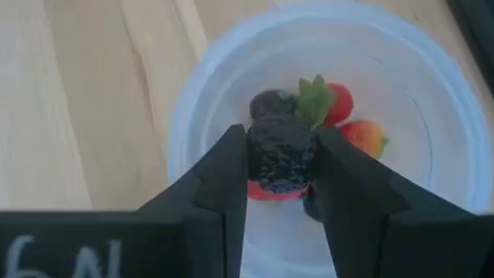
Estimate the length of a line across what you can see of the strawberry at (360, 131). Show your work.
True span ≈ 1.7 cm
Edges: (347, 123), (384, 146)
Span in the image = √((384 - 347)² + (146 - 123)²) = 44 px
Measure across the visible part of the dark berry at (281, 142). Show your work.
True span ≈ 2.3 cm
Edges: (281, 114), (281, 192)
Span in the image = 192 - 114 = 78 px
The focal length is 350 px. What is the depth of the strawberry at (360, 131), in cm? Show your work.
Distance from the camera = focal length × true span / span in the image = 350 × 1.7 / 44 = 13.5 cm
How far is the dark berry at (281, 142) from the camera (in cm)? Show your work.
Distance from the camera = focal length × true span / span in the image = 350 × 2.3 / 78 = 10.3 cm
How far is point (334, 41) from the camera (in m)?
0.134
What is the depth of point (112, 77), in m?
0.207
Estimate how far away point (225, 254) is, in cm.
6.5
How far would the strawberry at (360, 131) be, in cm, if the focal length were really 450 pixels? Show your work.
Distance from the camera = focal length × true span / span in the image = 450 × 1.7 / 44 = 17.4 cm
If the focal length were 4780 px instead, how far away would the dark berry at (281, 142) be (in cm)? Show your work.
Distance from the camera = focal length × true span / span in the image = 4780 × 2.3 / 78 = 140.9 cm
